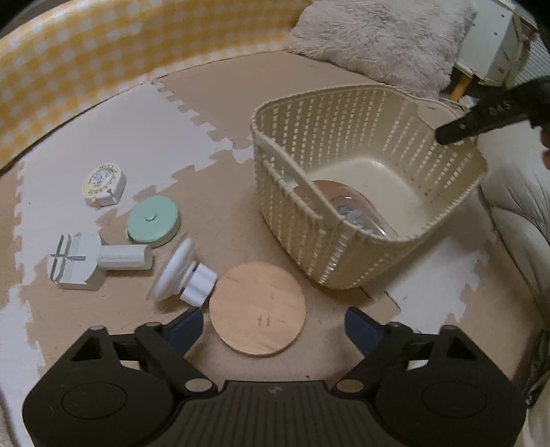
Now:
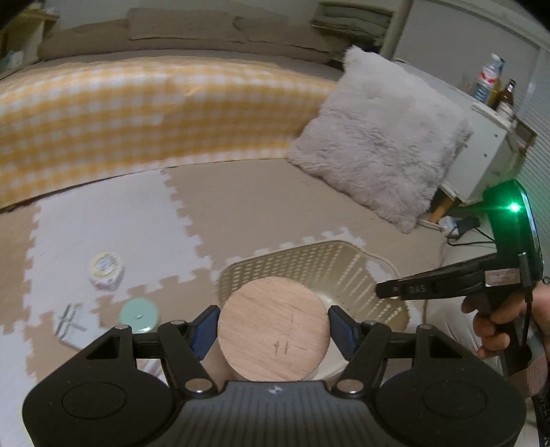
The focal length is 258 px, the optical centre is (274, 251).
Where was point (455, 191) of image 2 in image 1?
[471, 68]
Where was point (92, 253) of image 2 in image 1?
[85, 177]
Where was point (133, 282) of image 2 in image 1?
[139, 187]
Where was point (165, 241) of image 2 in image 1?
[170, 136]
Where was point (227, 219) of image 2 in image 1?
[238, 103]
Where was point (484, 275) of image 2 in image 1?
out of view
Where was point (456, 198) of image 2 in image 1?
[474, 75]
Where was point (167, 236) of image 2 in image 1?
[172, 132]
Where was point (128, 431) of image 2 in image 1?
on the gripper
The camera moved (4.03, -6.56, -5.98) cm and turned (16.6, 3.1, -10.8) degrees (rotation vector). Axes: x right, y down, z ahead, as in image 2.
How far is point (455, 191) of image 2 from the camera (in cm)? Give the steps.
Same point in image 1: (471, 68)
Lens distortion: too large to triangulate
Depth by eye ~ 54.1 cm
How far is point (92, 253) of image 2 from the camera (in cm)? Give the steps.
Same point in image 1: (85, 177)
Lens distortion: too large to triangulate
Depth by eye ~ 31.0 cm
